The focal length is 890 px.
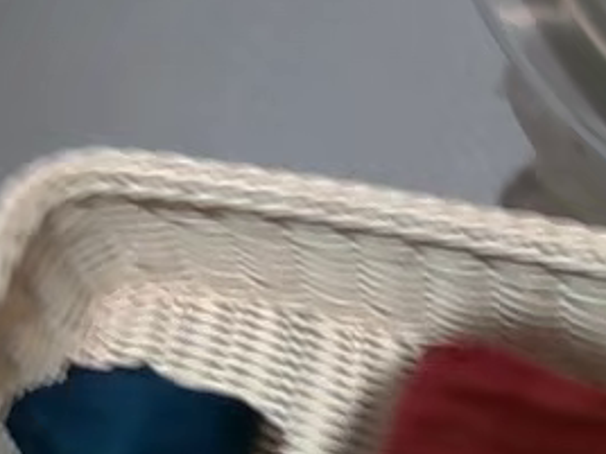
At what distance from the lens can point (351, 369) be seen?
317mm

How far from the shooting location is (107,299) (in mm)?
327

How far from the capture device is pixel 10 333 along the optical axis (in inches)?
11.76

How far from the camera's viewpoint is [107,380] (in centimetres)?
29.5

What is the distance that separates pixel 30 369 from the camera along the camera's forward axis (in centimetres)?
30.7

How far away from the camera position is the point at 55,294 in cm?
31.4

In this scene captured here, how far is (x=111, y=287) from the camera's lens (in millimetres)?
325
